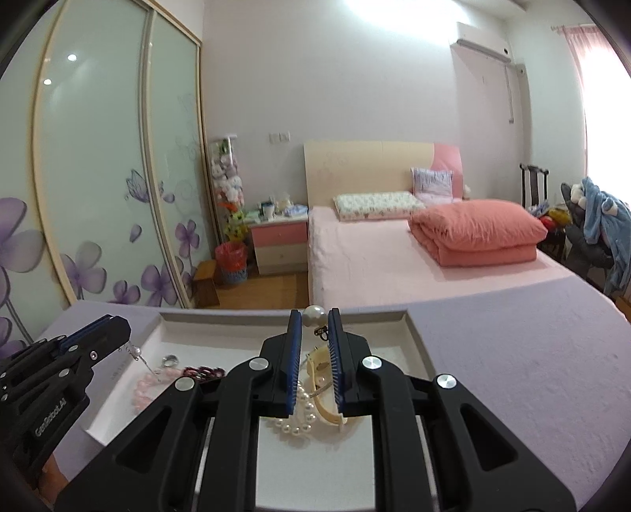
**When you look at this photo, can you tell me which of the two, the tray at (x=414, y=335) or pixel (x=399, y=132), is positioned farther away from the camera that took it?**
pixel (x=399, y=132)

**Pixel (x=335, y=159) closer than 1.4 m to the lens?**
no

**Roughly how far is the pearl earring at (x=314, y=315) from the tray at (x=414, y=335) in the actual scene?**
approx. 0.16 m

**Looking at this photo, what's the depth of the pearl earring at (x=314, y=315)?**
approx. 0.12 m

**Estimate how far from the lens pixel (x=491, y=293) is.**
approx. 0.32 m

